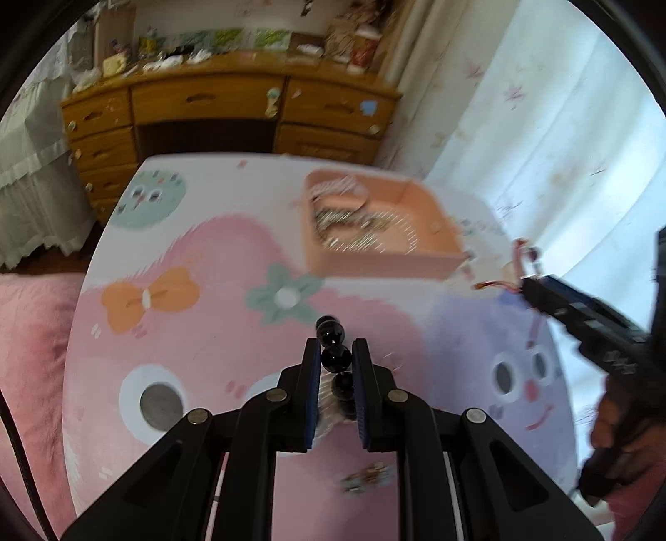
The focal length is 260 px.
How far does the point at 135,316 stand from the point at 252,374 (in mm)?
125

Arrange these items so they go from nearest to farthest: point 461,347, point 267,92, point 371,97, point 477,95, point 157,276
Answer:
point 157,276, point 461,347, point 477,95, point 267,92, point 371,97

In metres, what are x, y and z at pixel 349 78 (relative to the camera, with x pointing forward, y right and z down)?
(0.578, 0.052, -0.602)

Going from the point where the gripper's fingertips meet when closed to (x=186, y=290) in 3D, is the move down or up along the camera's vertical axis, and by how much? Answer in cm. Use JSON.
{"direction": "up", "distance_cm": 2.7}

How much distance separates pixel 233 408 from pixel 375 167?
868mm

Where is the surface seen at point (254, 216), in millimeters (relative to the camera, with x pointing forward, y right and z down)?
(283, -90, -77)

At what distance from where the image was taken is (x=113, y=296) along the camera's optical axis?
18.6cm

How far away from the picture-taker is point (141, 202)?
25.2cm

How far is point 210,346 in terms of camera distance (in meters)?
0.195

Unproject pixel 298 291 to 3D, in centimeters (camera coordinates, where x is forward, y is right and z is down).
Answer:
(24.5, -3.2, 0.9)

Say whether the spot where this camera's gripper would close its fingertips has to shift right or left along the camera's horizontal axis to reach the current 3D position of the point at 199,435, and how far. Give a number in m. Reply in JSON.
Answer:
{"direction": "left", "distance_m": 0.034}

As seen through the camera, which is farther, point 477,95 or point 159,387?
point 477,95

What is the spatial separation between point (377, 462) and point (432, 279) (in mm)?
215

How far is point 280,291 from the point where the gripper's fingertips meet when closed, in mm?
122

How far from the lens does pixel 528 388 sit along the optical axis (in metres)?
0.246

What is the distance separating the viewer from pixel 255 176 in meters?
0.322

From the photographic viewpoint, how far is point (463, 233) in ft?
1.232

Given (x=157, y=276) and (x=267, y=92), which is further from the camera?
(x=267, y=92)

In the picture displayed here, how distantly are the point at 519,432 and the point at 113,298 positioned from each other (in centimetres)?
47.7

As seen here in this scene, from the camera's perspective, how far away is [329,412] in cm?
19.0

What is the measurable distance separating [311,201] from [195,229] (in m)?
0.133

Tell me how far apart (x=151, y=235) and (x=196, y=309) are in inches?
4.47

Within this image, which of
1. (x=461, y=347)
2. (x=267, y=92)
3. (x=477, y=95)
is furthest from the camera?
(x=267, y=92)

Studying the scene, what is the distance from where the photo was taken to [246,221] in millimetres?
275

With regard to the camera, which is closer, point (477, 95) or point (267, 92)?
point (477, 95)

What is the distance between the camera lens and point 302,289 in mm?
247

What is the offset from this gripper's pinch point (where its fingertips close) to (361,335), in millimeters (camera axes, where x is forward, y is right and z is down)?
(105, 28, 15)
